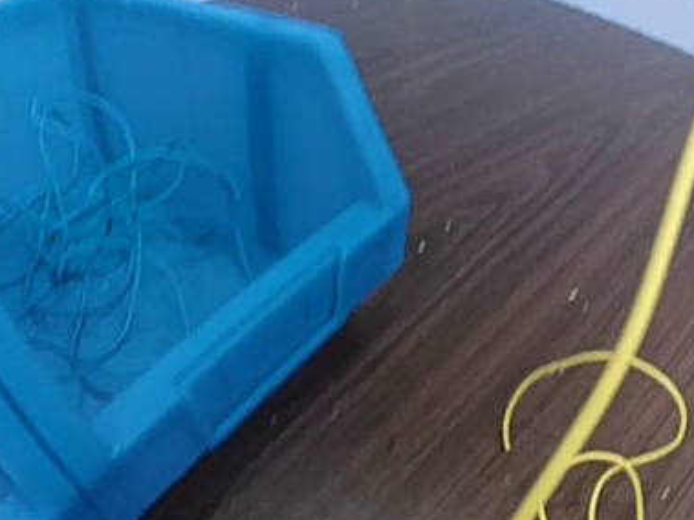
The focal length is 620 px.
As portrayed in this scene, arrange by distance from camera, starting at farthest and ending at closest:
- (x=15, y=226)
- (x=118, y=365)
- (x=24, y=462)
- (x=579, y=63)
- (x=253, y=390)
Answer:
(x=579, y=63) → (x=15, y=226) → (x=118, y=365) → (x=253, y=390) → (x=24, y=462)

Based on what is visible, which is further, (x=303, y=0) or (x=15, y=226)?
(x=303, y=0)

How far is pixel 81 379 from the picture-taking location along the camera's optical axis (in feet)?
0.763

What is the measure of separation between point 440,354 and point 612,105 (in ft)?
0.958

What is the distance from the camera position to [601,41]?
0.541 metres

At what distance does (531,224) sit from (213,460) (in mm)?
199

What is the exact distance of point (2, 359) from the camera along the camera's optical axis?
5.16 inches

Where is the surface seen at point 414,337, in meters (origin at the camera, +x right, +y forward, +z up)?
(0.028, 0.252, -0.032)

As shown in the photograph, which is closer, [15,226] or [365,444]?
[365,444]

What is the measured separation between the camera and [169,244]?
0.296 meters

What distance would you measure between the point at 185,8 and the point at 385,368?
17.0 cm

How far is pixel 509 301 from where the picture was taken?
0.268 meters

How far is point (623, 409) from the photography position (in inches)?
8.69

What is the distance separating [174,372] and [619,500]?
15.6cm

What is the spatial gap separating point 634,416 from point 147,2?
0.272 metres

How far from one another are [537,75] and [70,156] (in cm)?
34.4

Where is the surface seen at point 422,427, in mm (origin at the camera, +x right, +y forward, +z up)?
(27, 218, -61)

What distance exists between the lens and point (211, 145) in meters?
0.271

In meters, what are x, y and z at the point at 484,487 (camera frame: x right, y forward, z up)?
(0.046, 0.198, -0.078)

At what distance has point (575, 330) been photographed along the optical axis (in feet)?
0.835

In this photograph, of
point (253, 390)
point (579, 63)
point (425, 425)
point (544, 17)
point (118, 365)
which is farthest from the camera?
point (544, 17)

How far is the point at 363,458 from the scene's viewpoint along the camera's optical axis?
20.9 centimetres

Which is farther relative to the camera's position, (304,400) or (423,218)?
(423,218)
